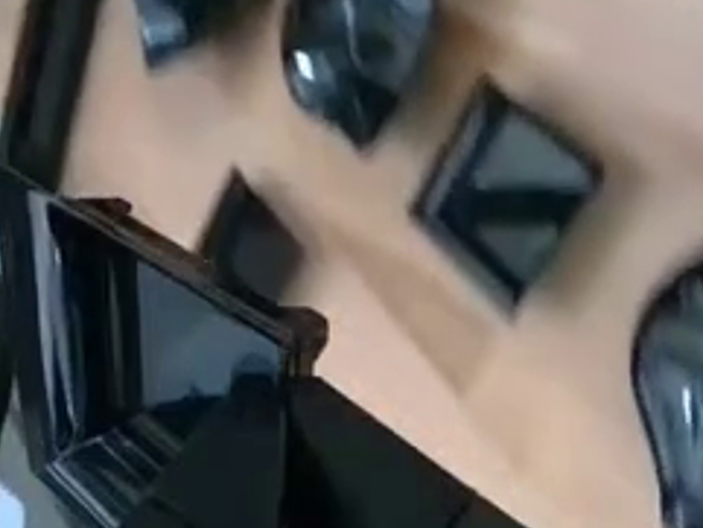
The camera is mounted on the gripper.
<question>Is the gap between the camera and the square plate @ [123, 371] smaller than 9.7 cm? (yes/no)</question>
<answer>no</answer>
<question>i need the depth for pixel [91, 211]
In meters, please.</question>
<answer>I'd estimate 0.134 m.</answer>
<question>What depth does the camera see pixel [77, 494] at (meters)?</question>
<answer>That's 0.141 m.</answer>
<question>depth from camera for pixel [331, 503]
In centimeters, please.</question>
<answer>I'd estimate 7.8 cm.</answer>
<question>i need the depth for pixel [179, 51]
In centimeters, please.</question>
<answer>46.6 cm.</answer>
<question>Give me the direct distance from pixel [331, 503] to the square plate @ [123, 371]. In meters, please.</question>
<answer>Around 0.066 m.</answer>
